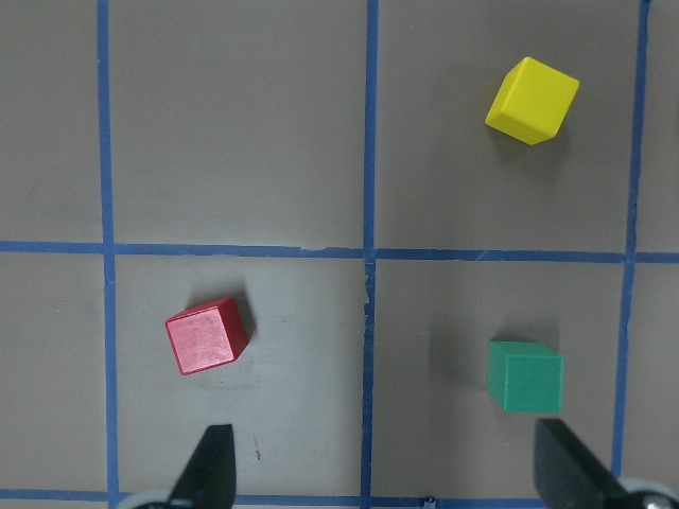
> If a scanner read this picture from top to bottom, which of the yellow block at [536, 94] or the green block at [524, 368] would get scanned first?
the yellow block
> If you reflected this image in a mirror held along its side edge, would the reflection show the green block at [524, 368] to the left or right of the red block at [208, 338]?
left
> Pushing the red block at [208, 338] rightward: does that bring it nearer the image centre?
yes
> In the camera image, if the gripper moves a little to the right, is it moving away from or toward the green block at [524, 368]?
toward
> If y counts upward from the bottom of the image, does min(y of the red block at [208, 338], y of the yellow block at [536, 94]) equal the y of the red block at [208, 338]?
yes
